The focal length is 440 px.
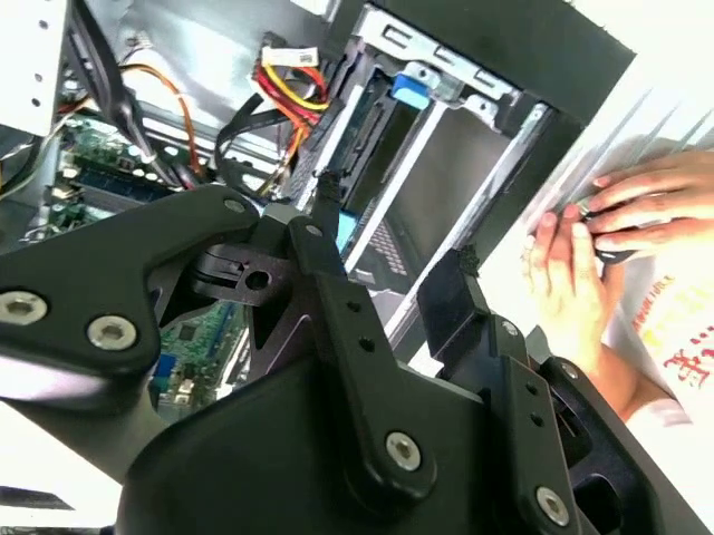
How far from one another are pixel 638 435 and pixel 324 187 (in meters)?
0.69

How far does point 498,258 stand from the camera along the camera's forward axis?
1.586 ft

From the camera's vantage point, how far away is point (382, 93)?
0.674 feet

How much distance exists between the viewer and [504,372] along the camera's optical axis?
0.309 feet

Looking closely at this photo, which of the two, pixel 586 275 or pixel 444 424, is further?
pixel 586 275

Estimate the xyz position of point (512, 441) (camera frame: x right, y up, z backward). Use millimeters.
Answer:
(27, -30, -76)

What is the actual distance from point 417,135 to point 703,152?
1.144 feet

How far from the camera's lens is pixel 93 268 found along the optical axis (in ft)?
0.23

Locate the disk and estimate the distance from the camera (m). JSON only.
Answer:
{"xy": [385, 134], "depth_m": 0.216}

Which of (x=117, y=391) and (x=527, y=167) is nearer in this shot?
(x=117, y=391)

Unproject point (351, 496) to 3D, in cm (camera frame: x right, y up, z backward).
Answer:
(0.0, -3.2, -6.1)

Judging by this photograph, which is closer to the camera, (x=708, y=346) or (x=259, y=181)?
(x=259, y=181)

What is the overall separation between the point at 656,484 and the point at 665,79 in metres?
0.43

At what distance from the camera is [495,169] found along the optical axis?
0.731 ft

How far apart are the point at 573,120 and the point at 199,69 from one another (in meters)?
0.26

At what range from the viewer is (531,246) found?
468mm

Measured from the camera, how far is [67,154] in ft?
1.05

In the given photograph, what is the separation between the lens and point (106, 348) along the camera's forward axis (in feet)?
0.20
